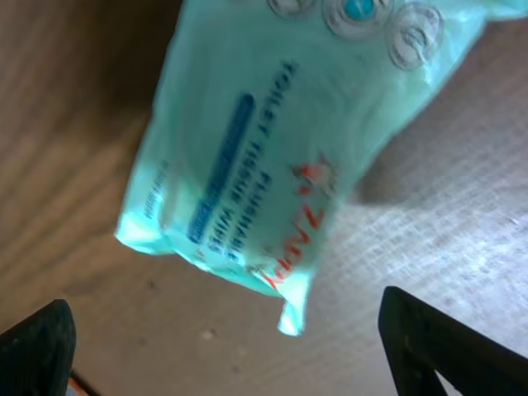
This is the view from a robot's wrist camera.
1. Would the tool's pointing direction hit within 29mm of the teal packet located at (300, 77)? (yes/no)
no
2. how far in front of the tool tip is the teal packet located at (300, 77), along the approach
Something like 2cm.
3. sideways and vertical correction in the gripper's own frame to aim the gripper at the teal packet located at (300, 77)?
Move the gripper 2cm right and 6cm up.
